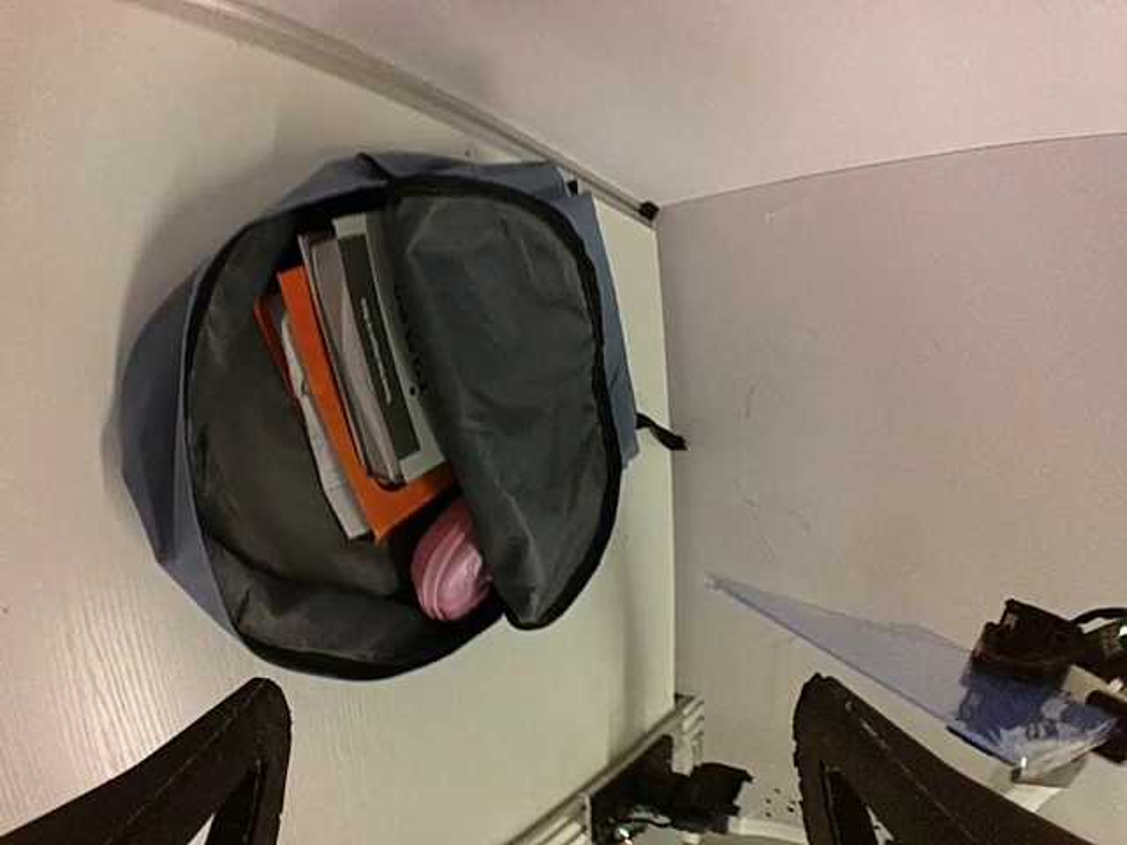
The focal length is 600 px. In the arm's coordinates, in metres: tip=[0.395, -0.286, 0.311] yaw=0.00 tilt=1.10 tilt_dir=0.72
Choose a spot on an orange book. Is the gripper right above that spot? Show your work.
Orange book: at (384, 506)
Spot straight below the gripper: (102, 562)
Offset right in the image ≈ 0.168 m
Offset up in the image ≈ 0.042 m
Image right, in the arm's axes = (cos(yaw), sin(yaw)) = (cos(0.00), sin(0.00)) = (1.000, 0.000)
Image up, in the arm's axes = (-sin(yaw), cos(yaw)) = (0.000, 1.000)
Move = offset right * image right + offset up * image up = 0.168 * (1.000, 0.000) + 0.042 * (0.000, 1.000) = (0.168, 0.042) m
Target = tip + move = (0.395, -0.286) + (0.168, 0.042) = (0.563, -0.244) m
Length of the move = sqrt(0.168^2 + 0.042^2) = 0.173 m
Lined up (within 0.02 m)? 0.173 >= 0.02, so no
